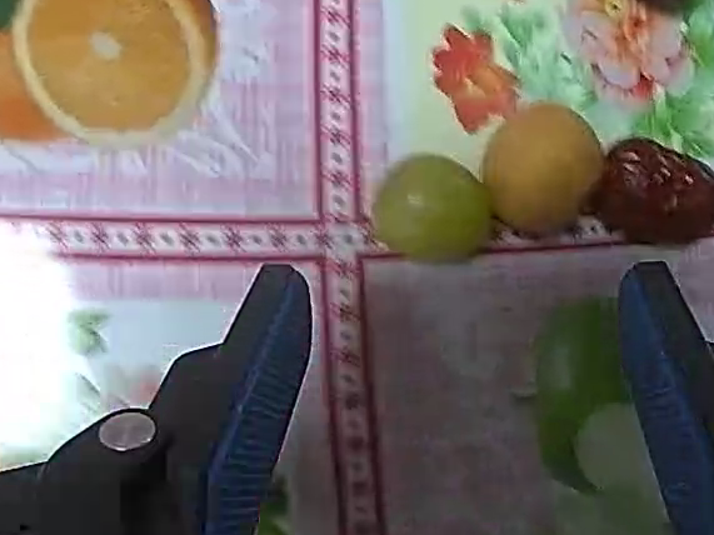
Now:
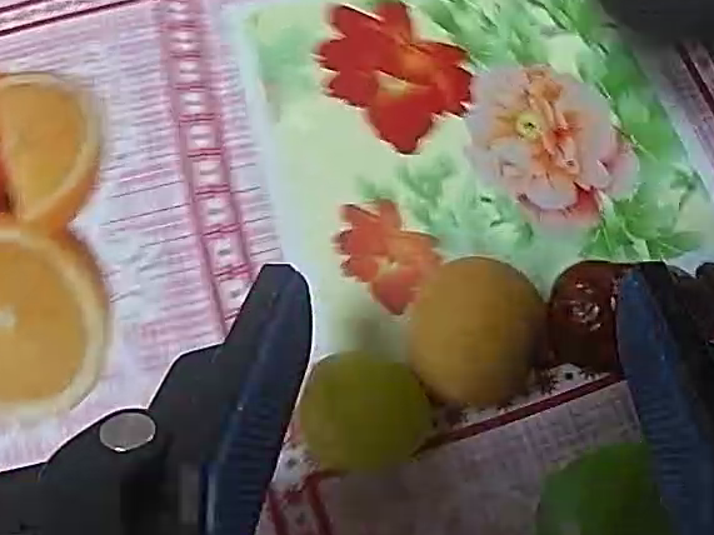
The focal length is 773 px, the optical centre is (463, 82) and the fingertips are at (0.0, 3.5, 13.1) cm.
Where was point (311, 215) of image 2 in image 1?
[418, 27]
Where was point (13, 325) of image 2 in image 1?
[114, 55]
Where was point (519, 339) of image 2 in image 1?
[576, 183]
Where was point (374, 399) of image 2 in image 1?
[438, 200]
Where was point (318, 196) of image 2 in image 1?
[427, 12]
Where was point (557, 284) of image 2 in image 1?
[612, 149]
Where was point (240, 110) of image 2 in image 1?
out of view
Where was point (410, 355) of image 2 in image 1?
[479, 171]
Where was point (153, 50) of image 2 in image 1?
out of view
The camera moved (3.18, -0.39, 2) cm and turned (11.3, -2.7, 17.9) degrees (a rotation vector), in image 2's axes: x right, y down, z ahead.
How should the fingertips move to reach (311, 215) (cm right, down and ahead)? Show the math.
Match in image 1: (418, 27)
Lens distortion: small
With the camera's turn undone = (418, 27) rotated by (-11.3, 2.7, -17.9) degrees = (463, 189)
Shift in x = 463 − 311 = 152 px
Pixels from centre = 463 − 463 = 0 px
Depth = (focal length × move right − pixels from centre × move ahead) / shift = (773 × 3.18 − 0 × 2) / 152 = (2458.14 − 0) / 152 = 2458.14 / 152 = 16.2 cm
Right of the camera = (x − centre x) × depth / focal length = (311 − 463) × 16.2 / 773 = -3.2 cm
Down from the camera = (y − centre y) × depth / focal length = (215 − 82) × 16.2 / 773 = 2.8 cm
Offset = (right, down, depth) − fingertips = (-3.2, 2.8, 16.2) − (0.0, 3.5, 13.1) = (-3.2, -0.7, 3.1) cm
Between the fingers? no
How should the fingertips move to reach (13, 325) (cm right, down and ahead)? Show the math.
Match in image 1: (114, 55)
Lens distortion: too large to triangulate
Depth ≈ 13.6 cm
Right of the camera ≈ -9.4 cm
Down from the camera ≈ 5.1 cm
Offset = (right, down, depth) − fingertips = (-9.4, 5.1, 13.6) − (0.0, 3.5, 13.1) = (-9.4, 1.6, 0.5) cm
Between the fingers? no
